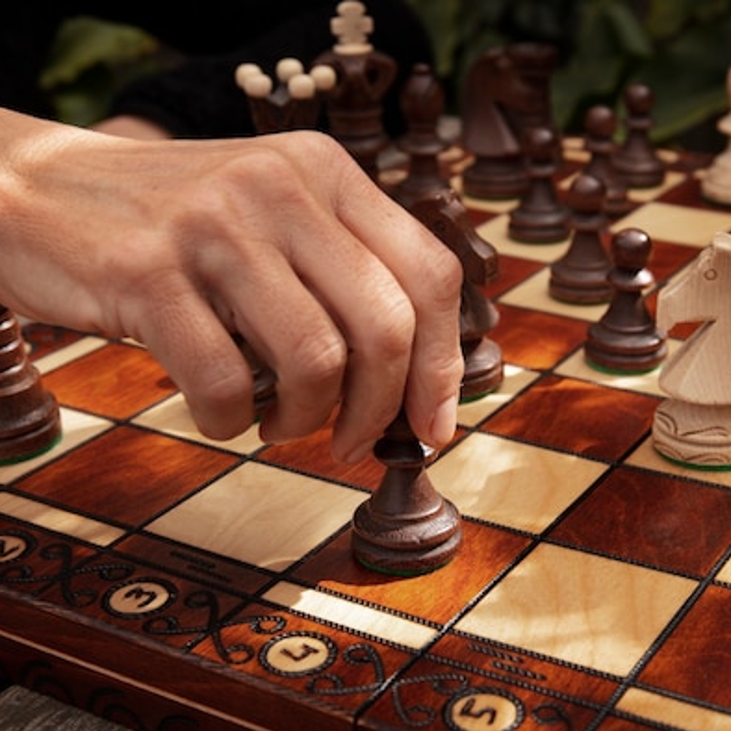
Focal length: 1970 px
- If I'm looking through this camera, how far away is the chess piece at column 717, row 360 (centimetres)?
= 54.6
